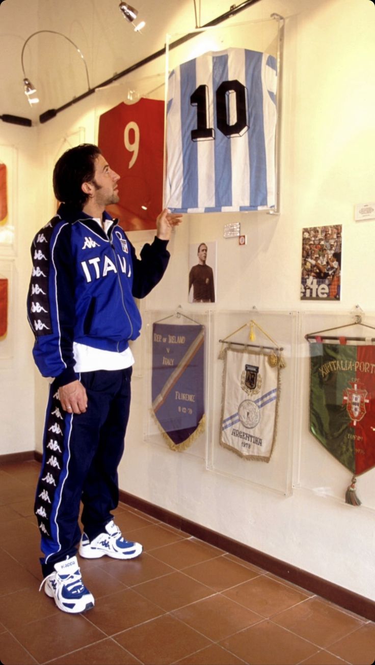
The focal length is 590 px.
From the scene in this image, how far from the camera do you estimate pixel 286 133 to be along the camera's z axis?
7.49ft

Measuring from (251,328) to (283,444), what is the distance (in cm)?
49

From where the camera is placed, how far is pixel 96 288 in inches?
85.5

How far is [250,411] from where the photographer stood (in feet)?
8.04

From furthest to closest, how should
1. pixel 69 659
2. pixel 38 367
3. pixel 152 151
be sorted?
pixel 152 151 → pixel 38 367 → pixel 69 659

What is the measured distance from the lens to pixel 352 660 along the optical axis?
179cm

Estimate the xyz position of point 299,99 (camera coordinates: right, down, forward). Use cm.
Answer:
(43, -88, 223)

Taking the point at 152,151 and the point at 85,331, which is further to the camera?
the point at 152,151

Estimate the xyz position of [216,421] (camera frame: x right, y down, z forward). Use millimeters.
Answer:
(129, 397, 2635)

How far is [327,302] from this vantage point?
2.15 m

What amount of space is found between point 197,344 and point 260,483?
0.69 meters

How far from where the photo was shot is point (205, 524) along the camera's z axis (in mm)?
2703

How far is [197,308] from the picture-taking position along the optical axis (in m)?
2.75

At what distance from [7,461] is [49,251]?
2347 mm

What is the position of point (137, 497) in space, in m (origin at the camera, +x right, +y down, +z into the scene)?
(-0.27, 0.88, 3.12)

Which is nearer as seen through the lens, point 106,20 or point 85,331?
point 85,331

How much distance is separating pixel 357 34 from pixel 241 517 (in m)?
1.92

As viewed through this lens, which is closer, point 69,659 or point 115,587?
point 69,659

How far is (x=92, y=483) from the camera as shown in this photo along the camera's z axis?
97.5 inches

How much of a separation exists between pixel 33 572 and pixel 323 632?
1165mm

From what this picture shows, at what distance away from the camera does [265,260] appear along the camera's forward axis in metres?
2.40

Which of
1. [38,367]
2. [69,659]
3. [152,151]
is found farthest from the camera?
[152,151]

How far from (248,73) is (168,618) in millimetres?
2027
